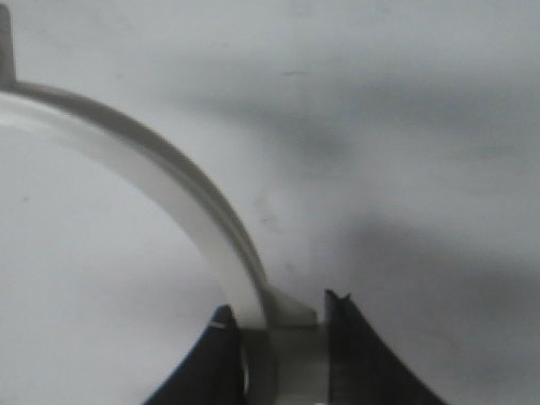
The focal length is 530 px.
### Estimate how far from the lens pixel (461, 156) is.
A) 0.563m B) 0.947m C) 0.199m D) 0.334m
C

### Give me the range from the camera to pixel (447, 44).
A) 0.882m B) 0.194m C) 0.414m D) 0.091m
B

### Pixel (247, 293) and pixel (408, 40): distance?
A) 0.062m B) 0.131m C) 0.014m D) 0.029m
B

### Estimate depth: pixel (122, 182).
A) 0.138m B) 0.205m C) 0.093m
B

